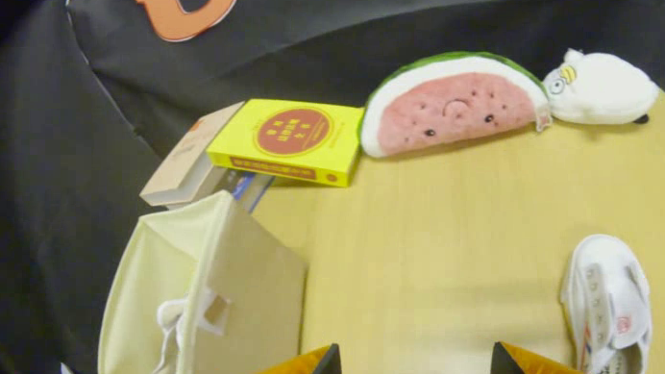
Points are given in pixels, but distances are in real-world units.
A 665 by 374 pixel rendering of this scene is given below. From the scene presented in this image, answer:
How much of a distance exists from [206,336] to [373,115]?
15.03 inches

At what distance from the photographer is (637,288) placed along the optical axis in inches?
5.69

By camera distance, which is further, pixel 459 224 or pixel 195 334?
pixel 459 224

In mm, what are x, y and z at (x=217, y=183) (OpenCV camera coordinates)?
(-212, -12, 538)

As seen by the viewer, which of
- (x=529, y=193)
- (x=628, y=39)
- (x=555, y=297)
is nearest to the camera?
(x=555, y=297)

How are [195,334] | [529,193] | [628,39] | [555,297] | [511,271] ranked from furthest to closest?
[628,39], [529,193], [511,271], [555,297], [195,334]

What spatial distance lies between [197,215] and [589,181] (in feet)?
1.597

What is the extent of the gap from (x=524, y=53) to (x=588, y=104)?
1.087 ft

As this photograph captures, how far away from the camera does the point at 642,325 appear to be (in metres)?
0.121

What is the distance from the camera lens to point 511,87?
371 millimetres

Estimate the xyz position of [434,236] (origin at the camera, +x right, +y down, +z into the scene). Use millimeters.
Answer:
(122, 67, 353)

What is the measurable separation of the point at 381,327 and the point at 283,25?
2.378ft

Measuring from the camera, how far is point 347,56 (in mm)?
675

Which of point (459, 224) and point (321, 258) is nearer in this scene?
point (459, 224)

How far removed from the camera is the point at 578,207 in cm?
28.8

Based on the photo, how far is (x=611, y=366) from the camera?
12.5 cm

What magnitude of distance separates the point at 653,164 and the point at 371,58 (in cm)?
62.7

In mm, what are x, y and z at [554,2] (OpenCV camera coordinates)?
(432, -505, 435)

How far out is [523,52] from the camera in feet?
1.839

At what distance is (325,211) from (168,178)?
33.2cm

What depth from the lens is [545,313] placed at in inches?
8.77

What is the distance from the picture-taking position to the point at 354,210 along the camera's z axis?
44.5cm
